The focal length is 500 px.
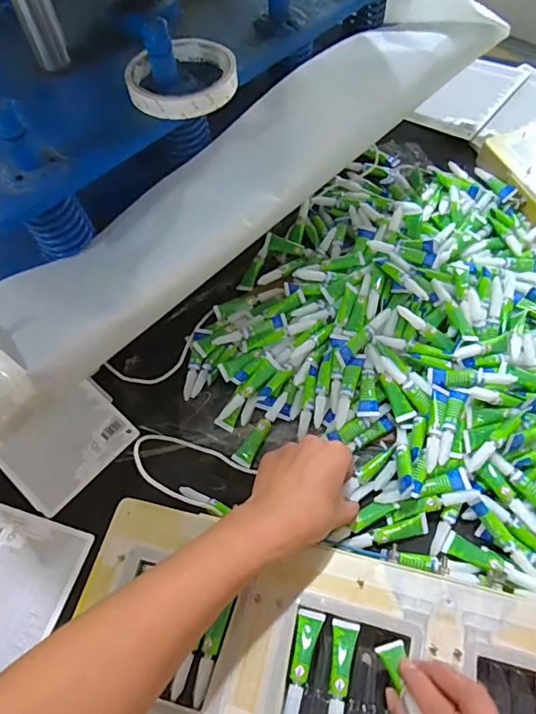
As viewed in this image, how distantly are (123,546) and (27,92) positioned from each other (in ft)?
1.302

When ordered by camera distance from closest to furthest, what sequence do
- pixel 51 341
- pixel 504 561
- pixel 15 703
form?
pixel 15 703 → pixel 51 341 → pixel 504 561

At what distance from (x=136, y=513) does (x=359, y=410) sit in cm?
22.4

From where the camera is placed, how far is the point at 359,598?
1.295 ft

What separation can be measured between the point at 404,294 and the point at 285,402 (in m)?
0.173

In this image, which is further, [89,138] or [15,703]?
[89,138]

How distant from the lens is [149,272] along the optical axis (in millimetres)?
414

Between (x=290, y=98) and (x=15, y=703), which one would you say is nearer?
(x=15, y=703)

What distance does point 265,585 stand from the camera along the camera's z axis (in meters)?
0.401

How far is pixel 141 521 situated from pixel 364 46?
0.495m

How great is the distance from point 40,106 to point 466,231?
1.525ft

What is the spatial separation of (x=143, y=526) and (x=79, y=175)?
29.1cm

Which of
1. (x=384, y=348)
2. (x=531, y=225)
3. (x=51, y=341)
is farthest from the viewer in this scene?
(x=531, y=225)

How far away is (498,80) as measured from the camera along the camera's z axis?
2.427 ft

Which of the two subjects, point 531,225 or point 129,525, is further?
point 531,225

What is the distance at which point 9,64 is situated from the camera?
1.473 ft

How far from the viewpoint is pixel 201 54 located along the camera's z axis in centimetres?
42.9

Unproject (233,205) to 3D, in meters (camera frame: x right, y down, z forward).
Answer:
(-0.031, -0.134, 0.441)

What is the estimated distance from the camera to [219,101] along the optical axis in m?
0.397

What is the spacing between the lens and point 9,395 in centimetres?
36.8

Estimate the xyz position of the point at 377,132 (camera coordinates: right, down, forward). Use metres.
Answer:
(0.113, -0.232, 0.517)

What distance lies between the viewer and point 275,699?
1.191ft

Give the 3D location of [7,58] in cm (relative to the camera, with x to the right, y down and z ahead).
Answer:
(-23.5, -27.0, 45.2)
